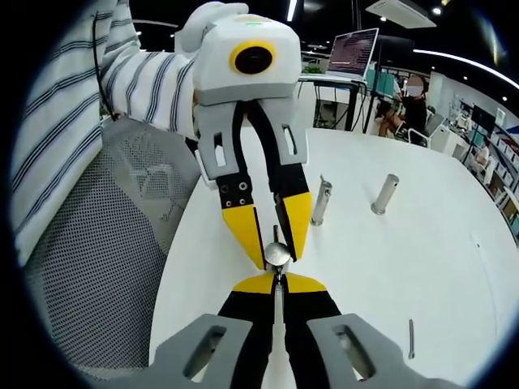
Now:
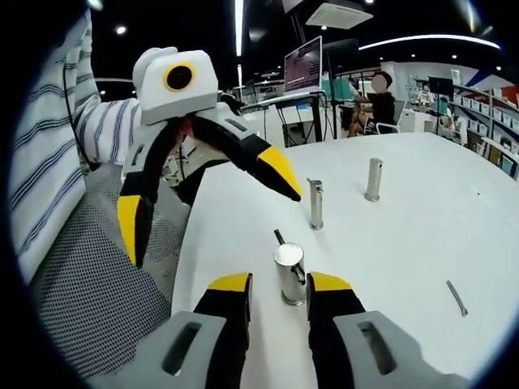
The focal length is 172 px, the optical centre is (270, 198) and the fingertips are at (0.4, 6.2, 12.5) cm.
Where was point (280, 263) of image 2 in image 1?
[267, 259]
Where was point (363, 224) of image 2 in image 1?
[359, 235]
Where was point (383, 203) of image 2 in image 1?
[387, 219]
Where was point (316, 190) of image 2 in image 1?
[325, 191]
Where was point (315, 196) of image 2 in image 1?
[322, 196]
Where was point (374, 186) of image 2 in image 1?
[383, 201]
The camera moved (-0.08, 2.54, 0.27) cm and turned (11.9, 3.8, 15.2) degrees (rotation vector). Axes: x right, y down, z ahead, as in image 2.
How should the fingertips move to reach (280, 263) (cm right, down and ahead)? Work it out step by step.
Match in image 1: (267, 259)
Lens distortion: small
With the camera's turn undone = (267, 259) rotated by (-11.9, -3.8, -15.2) degrees = (278, 303)
Disparity in y = 303 - 263 = 40 px
Pixels from centre = 303 - 198 = 105 px
Depth = (focal length × move down - pixels from centre × move ahead) / disparity = (172 × 2.54 - 105 × 0.27) / 40 = (436.88 - 28.35) / 40 = 408.53 / 40 = 10.2 cm
Right of the camera = (x - centre x) × depth / focal length = (280 - 270) × 10.2 / 172 = 0.6 cm
Down from the camera = (y - centre y) × depth / focal length = (263 - 198) × 10.2 / 172 = 3.9 cm
From the fingertips = (right, down, depth) - fingertips = (0.6, 3.9, 10.2) - (0.4, 6.2, 12.5) = (0.2, -2.3, -2.3) cm
Is that point where the fingertips would close? no
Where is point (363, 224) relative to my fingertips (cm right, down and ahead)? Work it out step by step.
Match in image 1: (359, 235)
Lens distortion: too large to triangulate
Depth by eye ≈ 19.5 cm
Right of the camera ≈ 11.9 cm
Down from the camera ≈ 3.4 cm
From the fingertips = (right, down, depth) - fingertips = (11.9, 3.4, 19.5) - (0.4, 6.2, 12.5) = (11.5, -2.8, 7.0) cm
Is that point where the fingertips would close? no
